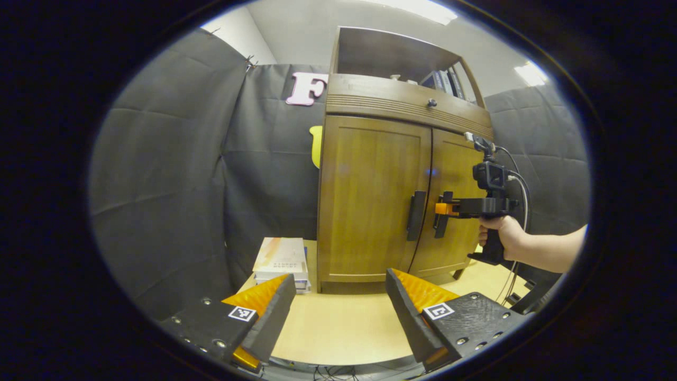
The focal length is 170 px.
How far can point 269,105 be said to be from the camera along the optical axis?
844 mm

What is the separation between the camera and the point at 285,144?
897mm

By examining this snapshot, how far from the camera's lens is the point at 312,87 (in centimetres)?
88.7

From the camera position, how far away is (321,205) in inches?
16.47

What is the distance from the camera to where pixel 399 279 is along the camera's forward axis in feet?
0.390

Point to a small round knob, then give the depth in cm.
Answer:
[432, 102], 35.4 cm

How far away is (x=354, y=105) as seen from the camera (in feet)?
1.224

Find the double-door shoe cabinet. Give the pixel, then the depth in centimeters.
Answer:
(391, 190), 41.8 centimeters

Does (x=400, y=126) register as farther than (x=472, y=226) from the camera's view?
No

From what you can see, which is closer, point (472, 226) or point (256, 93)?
point (472, 226)

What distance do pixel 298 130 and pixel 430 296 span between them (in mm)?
1005

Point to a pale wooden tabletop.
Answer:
[338, 327]

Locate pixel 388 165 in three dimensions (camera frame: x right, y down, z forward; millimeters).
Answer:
(127, -76, 406)

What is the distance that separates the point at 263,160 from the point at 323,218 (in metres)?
0.650

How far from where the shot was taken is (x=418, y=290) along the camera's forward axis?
0.095 meters

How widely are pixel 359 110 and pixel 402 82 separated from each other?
0.181 metres

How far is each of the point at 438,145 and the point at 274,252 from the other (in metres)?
0.680

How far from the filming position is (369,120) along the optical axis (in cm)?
38.1

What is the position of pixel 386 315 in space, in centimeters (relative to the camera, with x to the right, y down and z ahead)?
(15.4, 44.3, 38.5)

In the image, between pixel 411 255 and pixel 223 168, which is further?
pixel 223 168
